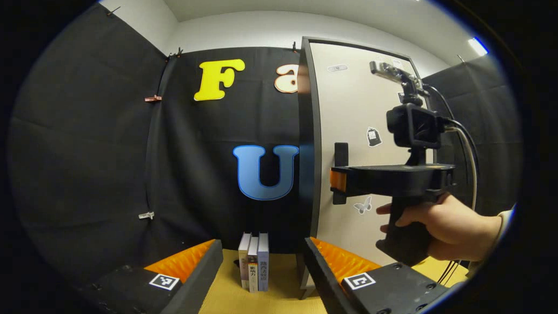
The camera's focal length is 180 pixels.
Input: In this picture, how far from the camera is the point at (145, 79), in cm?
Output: Roughly 64.0 centimeters
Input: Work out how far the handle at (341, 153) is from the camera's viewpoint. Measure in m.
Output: Roughly 0.360 meters
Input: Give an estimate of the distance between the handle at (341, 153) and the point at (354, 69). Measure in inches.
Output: Roughly 10.8 inches
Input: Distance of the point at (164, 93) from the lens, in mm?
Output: Roughly 794 millimeters
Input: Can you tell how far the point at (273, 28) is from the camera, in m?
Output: Roughly 0.893 meters
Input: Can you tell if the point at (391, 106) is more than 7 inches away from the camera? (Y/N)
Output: Y
